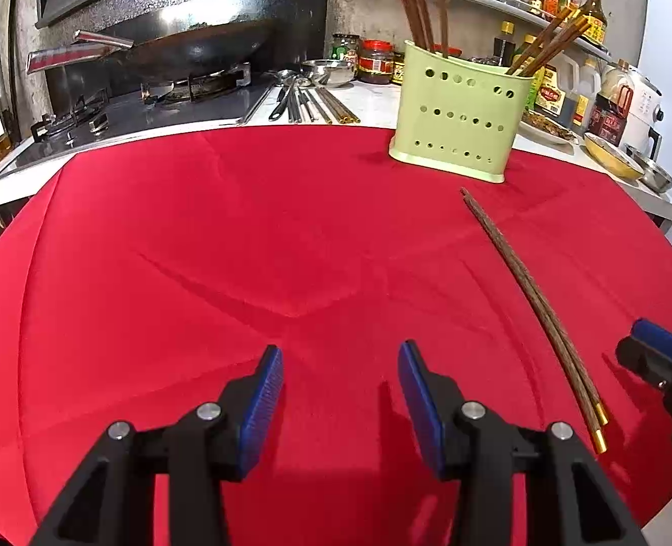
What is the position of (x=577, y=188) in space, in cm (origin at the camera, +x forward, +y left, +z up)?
(35.0, -36.2, 12.9)

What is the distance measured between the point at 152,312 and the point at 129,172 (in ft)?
0.779

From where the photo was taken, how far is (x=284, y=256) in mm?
214

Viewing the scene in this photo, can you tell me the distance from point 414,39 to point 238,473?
337 millimetres

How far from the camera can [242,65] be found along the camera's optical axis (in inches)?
20.24

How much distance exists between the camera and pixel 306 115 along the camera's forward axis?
17.10 inches

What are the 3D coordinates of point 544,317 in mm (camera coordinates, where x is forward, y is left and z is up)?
(182, -147, -31)

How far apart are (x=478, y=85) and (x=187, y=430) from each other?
344mm

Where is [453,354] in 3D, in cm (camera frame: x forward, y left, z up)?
(16.6, -6.8, -4.7)

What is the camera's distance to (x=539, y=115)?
535mm

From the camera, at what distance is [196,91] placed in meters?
0.489

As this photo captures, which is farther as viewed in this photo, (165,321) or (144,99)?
(144,99)

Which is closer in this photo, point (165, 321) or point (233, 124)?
point (165, 321)

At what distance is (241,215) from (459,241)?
179 mm

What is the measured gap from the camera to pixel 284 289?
19.4 centimetres

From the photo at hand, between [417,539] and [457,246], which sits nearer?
[417,539]

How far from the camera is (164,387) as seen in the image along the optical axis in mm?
141

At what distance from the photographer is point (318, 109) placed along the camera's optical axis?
465 millimetres

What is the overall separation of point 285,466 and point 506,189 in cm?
34.4

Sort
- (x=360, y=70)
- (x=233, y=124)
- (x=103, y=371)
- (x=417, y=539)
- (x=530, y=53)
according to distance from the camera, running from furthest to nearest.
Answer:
(x=360, y=70), (x=233, y=124), (x=530, y=53), (x=103, y=371), (x=417, y=539)

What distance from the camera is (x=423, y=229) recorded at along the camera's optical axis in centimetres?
24.5

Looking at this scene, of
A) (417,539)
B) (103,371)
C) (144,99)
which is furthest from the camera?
(144,99)

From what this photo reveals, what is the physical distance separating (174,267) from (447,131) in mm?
293
